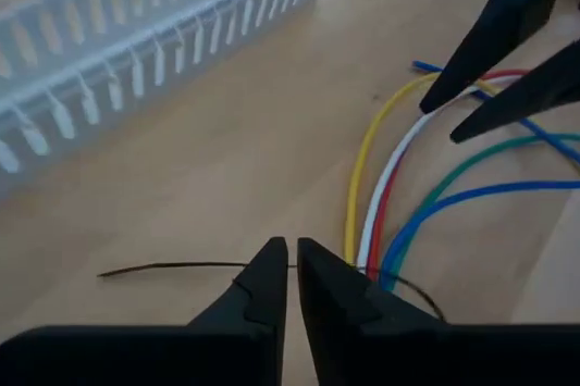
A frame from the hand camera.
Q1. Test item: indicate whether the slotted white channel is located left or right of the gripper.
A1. For the slotted white channel, it's left.

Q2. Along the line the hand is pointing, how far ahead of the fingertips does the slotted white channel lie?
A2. Roughly 48 millimeters.

